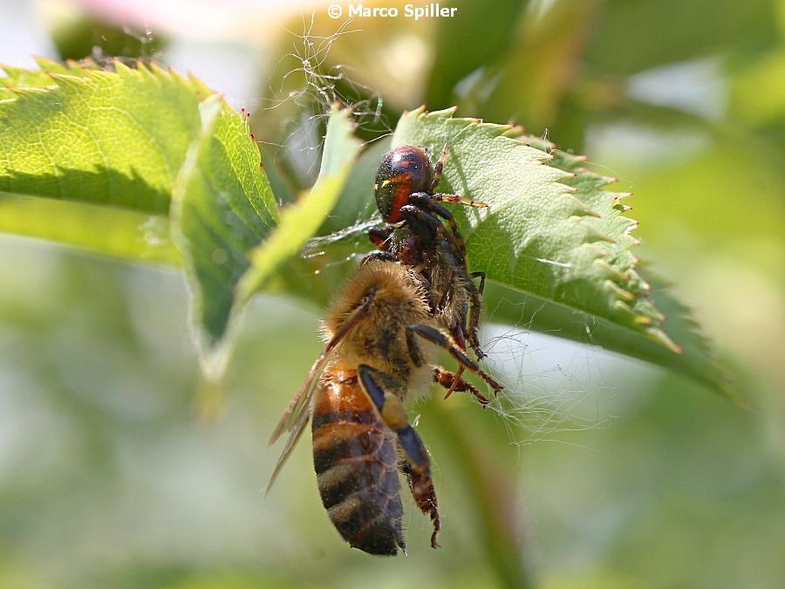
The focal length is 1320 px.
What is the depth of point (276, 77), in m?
0.06
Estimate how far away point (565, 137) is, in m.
0.06
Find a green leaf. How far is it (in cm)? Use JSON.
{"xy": [555, 240], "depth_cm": 4.7}
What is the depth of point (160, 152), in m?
0.05
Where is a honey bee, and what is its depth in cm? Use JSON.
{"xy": [372, 406], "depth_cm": 5.4}
